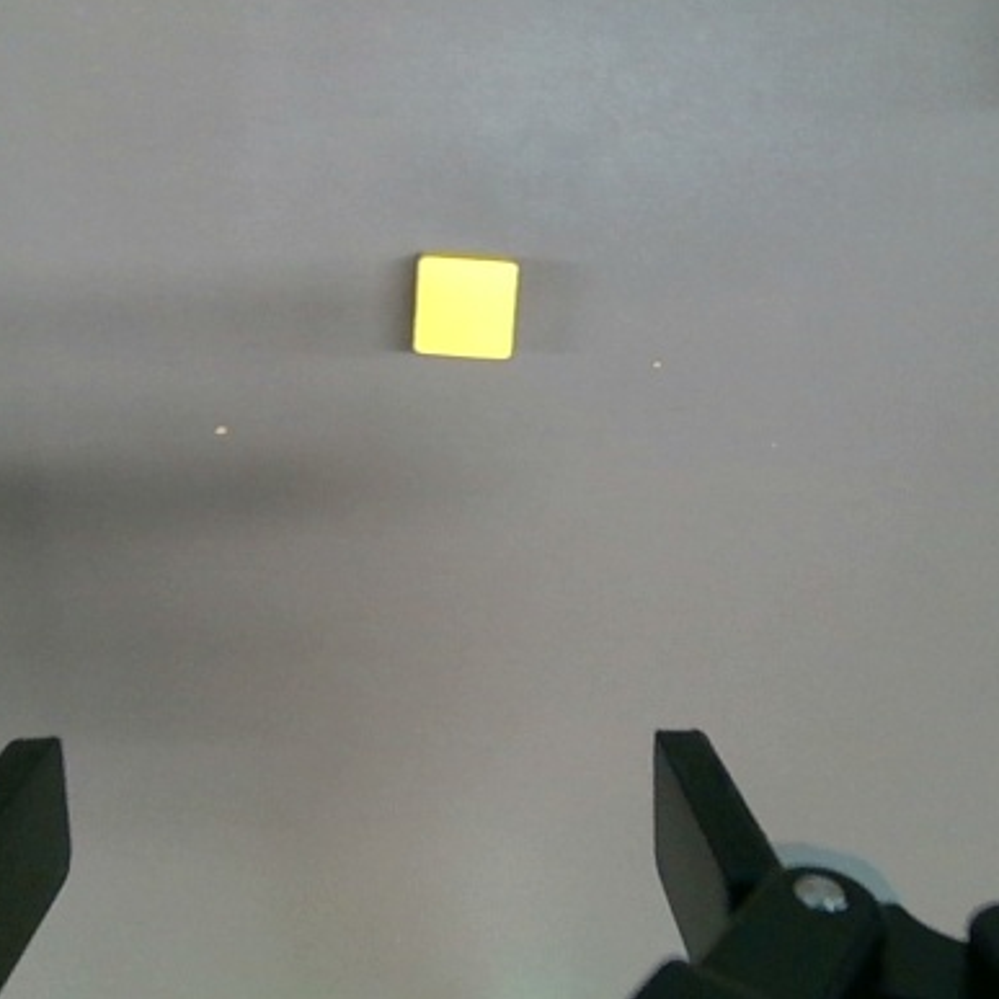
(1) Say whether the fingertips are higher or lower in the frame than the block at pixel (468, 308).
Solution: Lower.
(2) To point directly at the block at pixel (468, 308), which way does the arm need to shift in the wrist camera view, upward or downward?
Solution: Up.
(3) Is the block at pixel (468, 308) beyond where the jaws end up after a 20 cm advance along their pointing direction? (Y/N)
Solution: Y.
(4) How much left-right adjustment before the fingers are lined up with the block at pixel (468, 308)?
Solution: Right 3.5 cm.
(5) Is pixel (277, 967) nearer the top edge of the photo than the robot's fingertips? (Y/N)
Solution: N.
